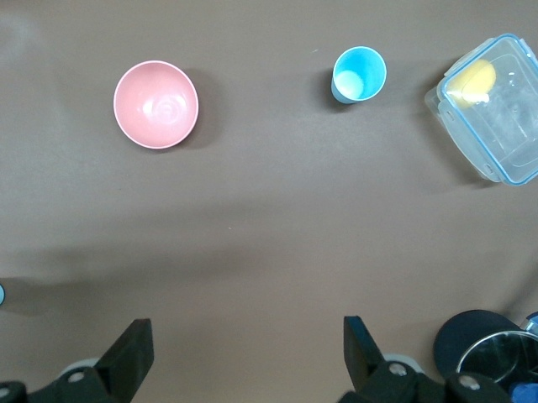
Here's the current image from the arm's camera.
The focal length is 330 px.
1. I'm trying to figure out which is smaller in real life, the blue cup at <359, 73> or the pink bowl at <155, 98>. Which is it?
the blue cup
2. In the frame, is the pink bowl at <155, 98> to the right or to the left of the blue cup at <359, 73>?
left
